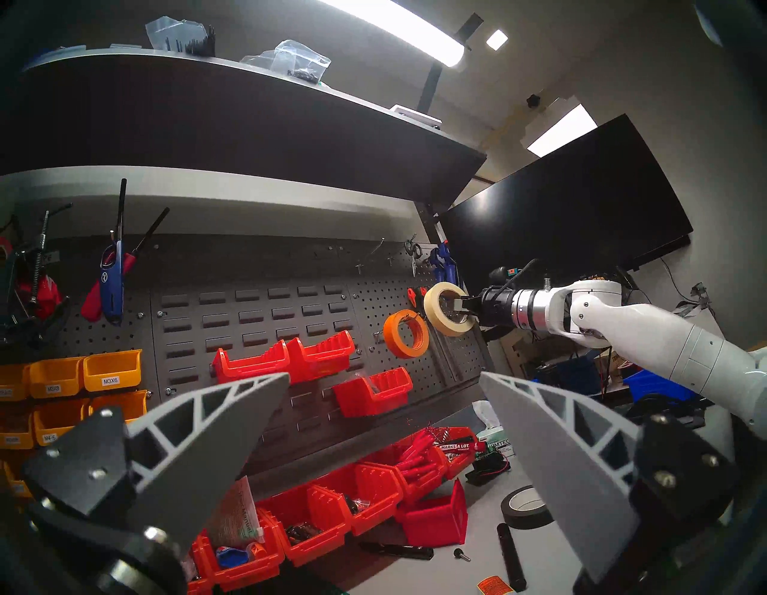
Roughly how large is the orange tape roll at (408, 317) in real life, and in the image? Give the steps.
Actual size: about 11.5 cm
Opposite edges: (398, 311), (413, 357)
Size in pixels = sqrt((413 - 398)^2 + (357 - 311)^2) = 48 px
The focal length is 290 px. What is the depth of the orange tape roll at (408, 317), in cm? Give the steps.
Distance from the camera = focal length * actual size / size in pixels = 290 * 11.5 / 48 = 69.5 cm
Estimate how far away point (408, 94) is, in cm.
192.5
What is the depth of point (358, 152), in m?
0.781
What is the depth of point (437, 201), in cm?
114.0
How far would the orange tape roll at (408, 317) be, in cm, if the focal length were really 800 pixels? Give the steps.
Distance from the camera = focal length * actual size / size in pixels = 800 * 11.5 / 48 = 191.7 cm
